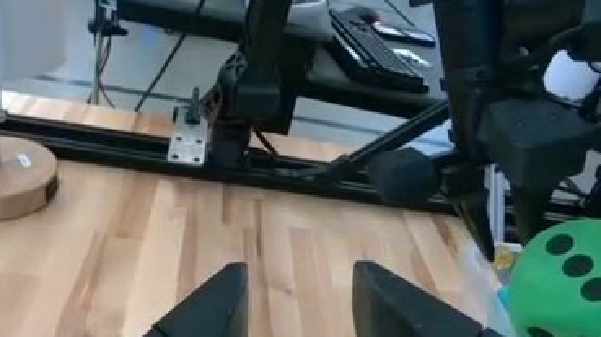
(1) What's the camera depth reading for pixel (x=364, y=17) in centimetres?
Solution: about 143.2 cm
(2) the depth at pixel (x=416, y=64) in centimetres?
Solution: about 119.4 cm
(3) Which is nearer in depth, pixel (x=425, y=67) or pixel (x=577, y=28)?
Solution: pixel (x=577, y=28)
(4) Camera-to-pixel (x=51, y=101) range in centimetres?
Solution: about 81.2 cm
(5) I want to know how far pixel (x=83, y=280) is from the camera. Measure in centimetres.
Solution: about 51.6 cm
(6) What depth would a depth sensor at the camera report for pixel (x=88, y=135) in centimetres?
Solution: about 73.7 cm
(7) Could you tell me how far apart pixel (x=88, y=135) and pixel (x=83, y=280) really are in centimetres?
Solution: about 28.6 cm
